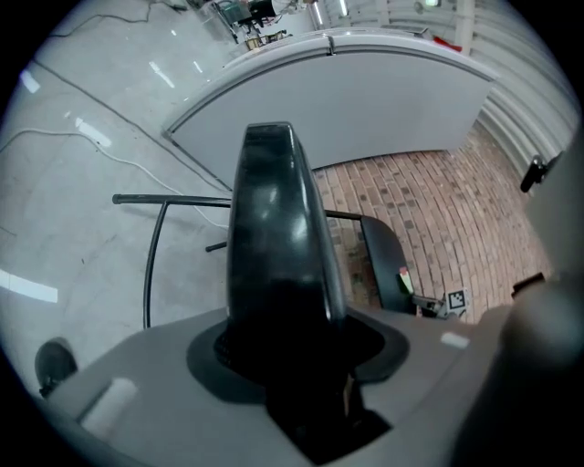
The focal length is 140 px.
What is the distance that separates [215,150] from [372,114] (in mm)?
676

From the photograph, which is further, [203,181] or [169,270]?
[203,181]

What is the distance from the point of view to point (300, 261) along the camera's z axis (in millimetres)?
83

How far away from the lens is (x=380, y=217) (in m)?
0.581

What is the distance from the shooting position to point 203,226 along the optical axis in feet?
1.796

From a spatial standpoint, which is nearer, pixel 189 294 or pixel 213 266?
pixel 189 294

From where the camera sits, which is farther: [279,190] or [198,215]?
[198,215]

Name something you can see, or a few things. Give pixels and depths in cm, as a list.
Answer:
- black padded seat [273, 238]: 8.7 cm

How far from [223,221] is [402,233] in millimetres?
872

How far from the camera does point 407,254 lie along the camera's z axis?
1.626ft

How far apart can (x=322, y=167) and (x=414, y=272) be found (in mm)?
719

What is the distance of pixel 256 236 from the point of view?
88 millimetres

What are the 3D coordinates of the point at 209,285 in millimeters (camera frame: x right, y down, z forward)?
(-373, 229, 525)

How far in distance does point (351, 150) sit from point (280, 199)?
68.7cm

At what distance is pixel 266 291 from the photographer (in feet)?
0.253

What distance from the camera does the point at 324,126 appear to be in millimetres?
465

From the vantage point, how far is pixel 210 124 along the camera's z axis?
388 mm

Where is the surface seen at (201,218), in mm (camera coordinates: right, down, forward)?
(-416, -68, 543)
